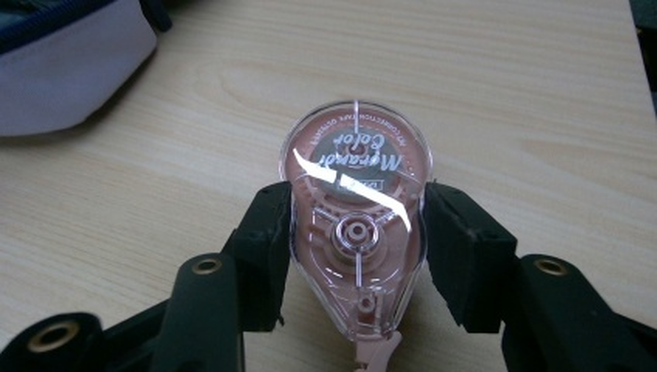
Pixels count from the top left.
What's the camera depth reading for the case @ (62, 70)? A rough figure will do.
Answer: 15 centimetres.
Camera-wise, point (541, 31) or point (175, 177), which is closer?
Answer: Point (175, 177) is in front.
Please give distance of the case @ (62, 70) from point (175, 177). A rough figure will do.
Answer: It comes to 7 centimetres.
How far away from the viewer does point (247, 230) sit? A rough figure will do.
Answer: It's 7 centimetres away.
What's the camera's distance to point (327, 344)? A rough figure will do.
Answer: Its depth is about 11 centimetres.
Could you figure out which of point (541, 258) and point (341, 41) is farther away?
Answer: Point (341, 41) is more distant.
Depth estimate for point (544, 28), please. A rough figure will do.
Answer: Looks like 20 centimetres.
